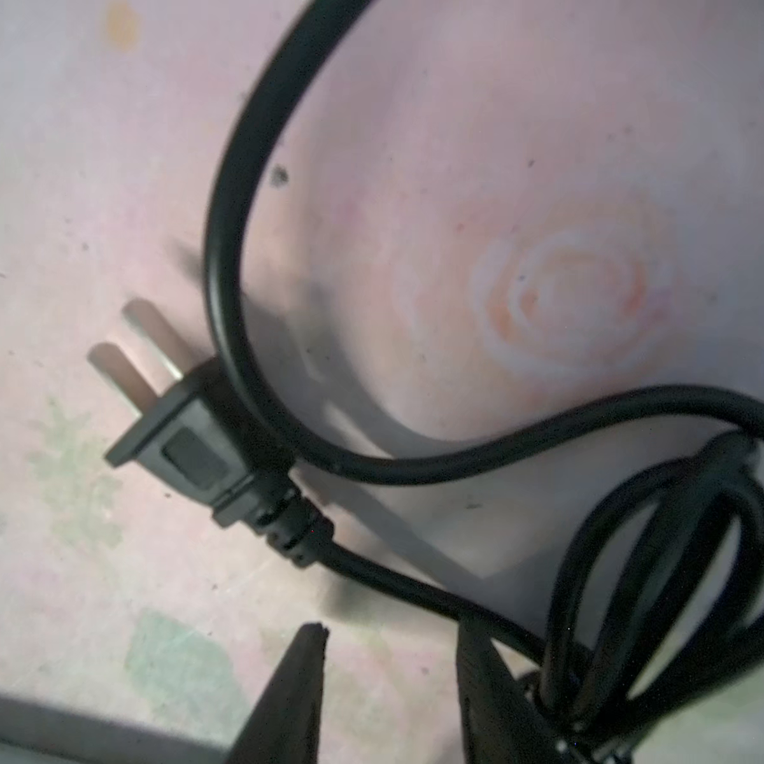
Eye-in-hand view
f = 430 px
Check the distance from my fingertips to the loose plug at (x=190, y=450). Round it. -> 0.06 m.
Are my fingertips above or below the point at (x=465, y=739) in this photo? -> Above.
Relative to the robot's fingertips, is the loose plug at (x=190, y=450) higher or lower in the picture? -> Higher.
